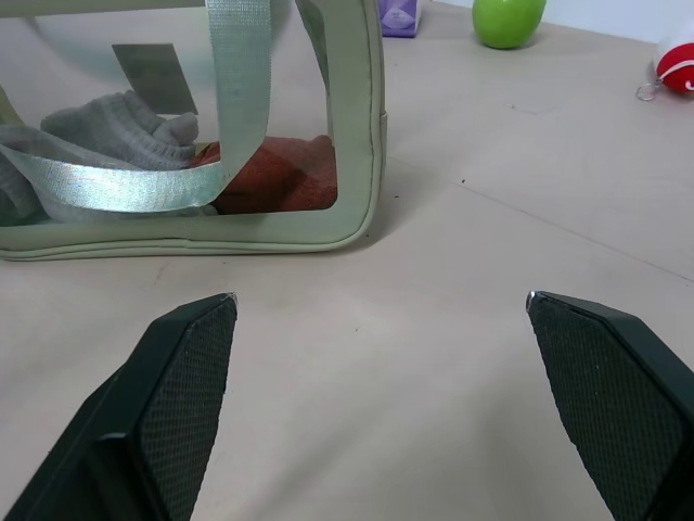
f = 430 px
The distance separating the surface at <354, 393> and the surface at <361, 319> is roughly 42 mm.
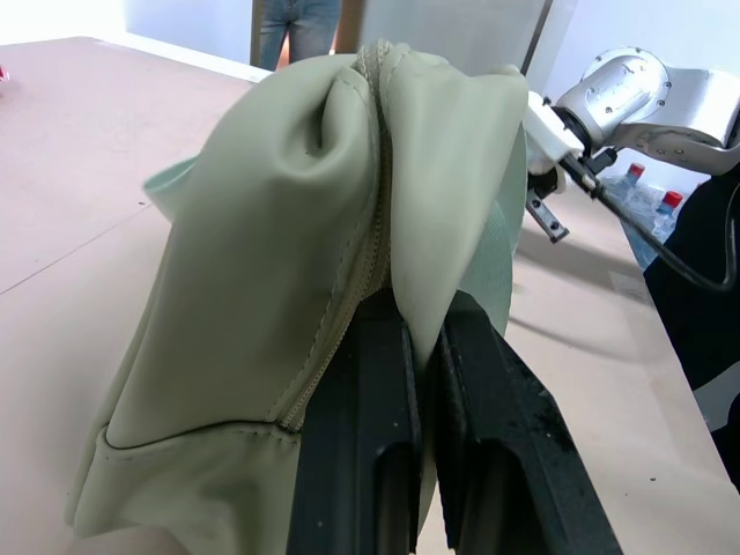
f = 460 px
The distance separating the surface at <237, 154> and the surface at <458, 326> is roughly 49 mm.
